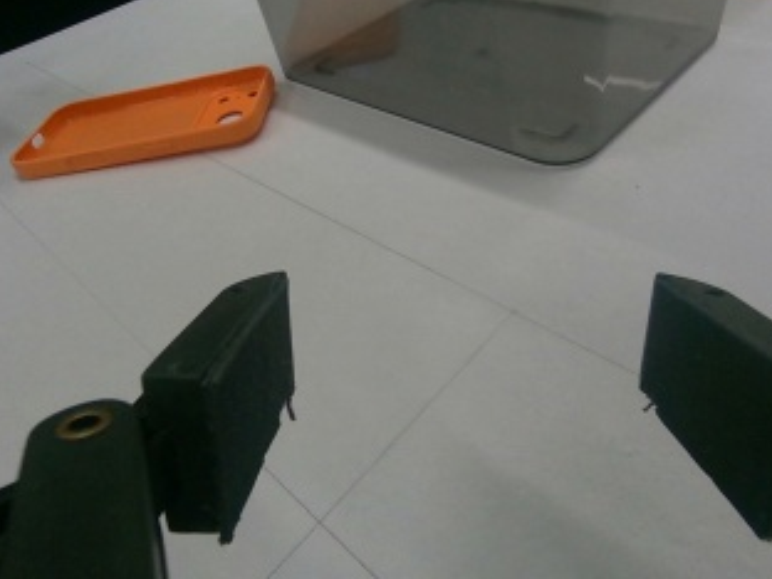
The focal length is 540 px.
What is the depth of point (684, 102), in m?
0.265
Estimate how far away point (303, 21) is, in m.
0.299
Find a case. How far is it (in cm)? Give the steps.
Pixel: (144, 120)
Opposite edges: (16, 151), (273, 100)
Size in pixels = √((273 − 16)² + (151 − 100)²) = 262 px
Physical size ≈ 15.7 cm
Distance from the camera = focal length × physical size ÷ size in pixels = 540 × 15.7 ÷ 262 = 32.4 cm
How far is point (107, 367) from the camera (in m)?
0.202
